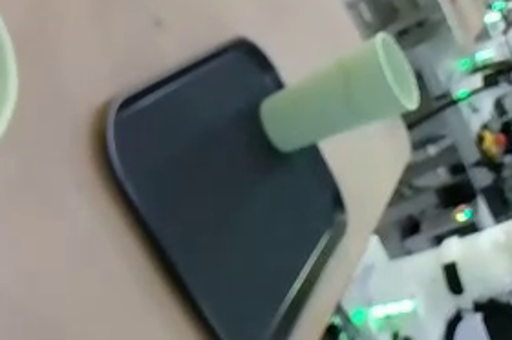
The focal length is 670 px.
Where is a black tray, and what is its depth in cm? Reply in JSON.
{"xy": [242, 218], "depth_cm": 63.1}
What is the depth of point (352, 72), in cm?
68.2
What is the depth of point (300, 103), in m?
0.711
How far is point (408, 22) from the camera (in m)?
2.694
